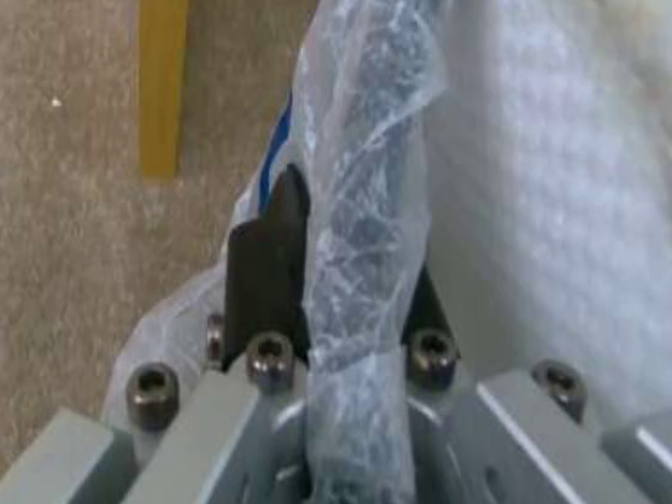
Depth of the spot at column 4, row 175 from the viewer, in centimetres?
34.7

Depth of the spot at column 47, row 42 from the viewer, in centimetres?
38.9

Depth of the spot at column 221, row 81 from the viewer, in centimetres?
41.9

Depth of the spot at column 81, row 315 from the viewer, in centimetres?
33.2

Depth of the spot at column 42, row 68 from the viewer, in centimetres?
38.1

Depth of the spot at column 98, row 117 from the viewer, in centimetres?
38.1

